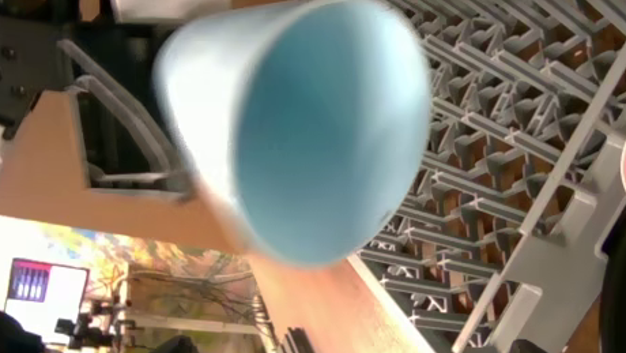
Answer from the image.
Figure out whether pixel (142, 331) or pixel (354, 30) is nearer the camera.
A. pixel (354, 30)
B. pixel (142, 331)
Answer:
A
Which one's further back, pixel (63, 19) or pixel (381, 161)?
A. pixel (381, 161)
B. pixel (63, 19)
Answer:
B
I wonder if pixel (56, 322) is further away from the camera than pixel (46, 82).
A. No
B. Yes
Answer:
B
